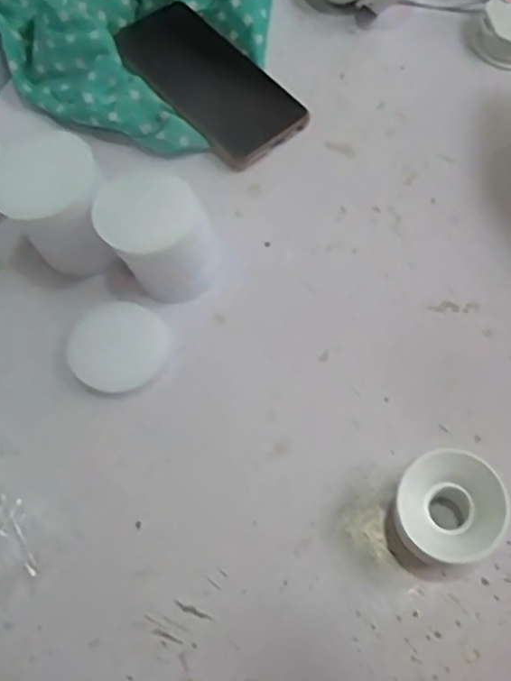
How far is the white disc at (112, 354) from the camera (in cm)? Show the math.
Edges: (65, 347), (171, 347)
Actual size ≈ 6.8 cm
Apparent size = 171 - 65 = 106 px
Focal length ≈ 640 px
Depth = focal length · actual size / apparent size = 640 · 6.8 / 106 = 41.1 cm
